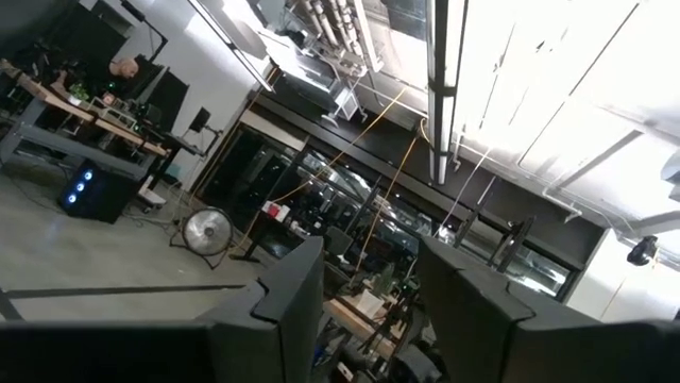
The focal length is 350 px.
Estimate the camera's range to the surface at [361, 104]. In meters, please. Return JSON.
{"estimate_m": 5.70}
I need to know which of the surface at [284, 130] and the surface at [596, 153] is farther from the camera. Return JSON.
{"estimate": "surface at [284, 130]"}
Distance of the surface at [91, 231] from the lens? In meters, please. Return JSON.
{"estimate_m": 2.92}
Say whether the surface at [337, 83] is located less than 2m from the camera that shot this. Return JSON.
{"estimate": false}
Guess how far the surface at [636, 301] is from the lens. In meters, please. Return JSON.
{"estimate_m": 3.93}
